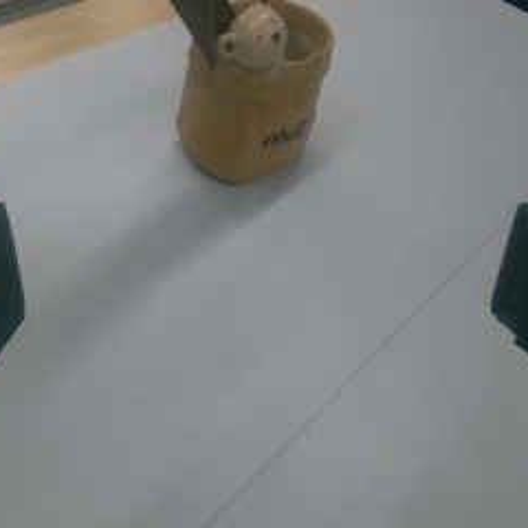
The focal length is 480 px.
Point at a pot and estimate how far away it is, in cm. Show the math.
Location: (256, 108)
Endpoints: (187, 71), (315, 107)
Span in pixels = √((315 - 187)² + (107 - 71)²) = 133 px
True span ≈ 7.4 cm
Distance = focal length · true span / span in pixels = 480 · 7.4 / 133 = 26.7 cm
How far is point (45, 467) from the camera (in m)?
0.190
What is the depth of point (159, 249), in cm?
25.8
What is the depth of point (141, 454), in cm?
19.7
